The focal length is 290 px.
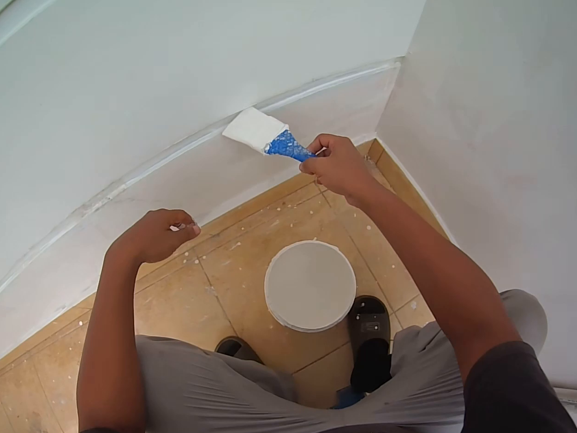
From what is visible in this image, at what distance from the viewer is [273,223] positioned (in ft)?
2.62

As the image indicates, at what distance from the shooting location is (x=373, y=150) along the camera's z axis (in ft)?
2.74

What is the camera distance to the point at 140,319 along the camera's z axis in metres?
0.70

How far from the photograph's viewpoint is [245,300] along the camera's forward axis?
0.72m

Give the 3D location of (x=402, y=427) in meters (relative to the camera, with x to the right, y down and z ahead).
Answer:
(0.161, 0.277, 0.280)

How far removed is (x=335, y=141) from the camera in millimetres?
391

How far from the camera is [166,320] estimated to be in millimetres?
698

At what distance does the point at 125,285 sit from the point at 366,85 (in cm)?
58.0

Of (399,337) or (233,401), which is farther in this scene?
(399,337)

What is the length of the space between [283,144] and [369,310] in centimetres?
48.0

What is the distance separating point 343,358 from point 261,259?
1.129 feet

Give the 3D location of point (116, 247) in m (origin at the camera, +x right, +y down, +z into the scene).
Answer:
(-0.210, 0.035, 0.302)

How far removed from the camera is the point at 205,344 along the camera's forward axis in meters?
0.68

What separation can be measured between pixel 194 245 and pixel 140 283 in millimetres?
204

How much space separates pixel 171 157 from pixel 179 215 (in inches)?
4.70

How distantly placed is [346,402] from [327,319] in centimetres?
23.9

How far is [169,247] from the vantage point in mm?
339

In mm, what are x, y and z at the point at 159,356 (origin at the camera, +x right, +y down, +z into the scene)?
(-174, 186, 320)

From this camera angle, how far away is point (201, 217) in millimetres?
670
